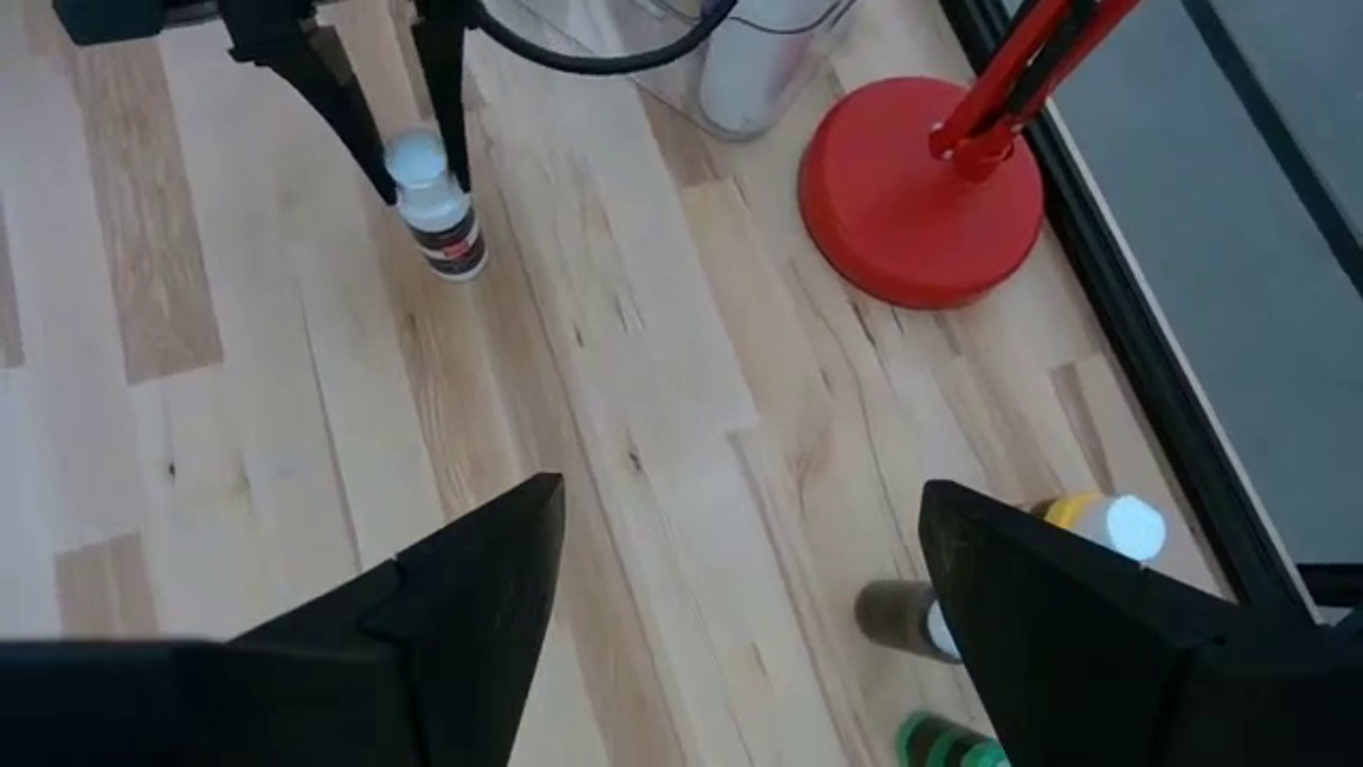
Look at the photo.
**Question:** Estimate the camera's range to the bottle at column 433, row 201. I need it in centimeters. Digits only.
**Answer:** 30.7

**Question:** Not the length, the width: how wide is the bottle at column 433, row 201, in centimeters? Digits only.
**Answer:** 3.0

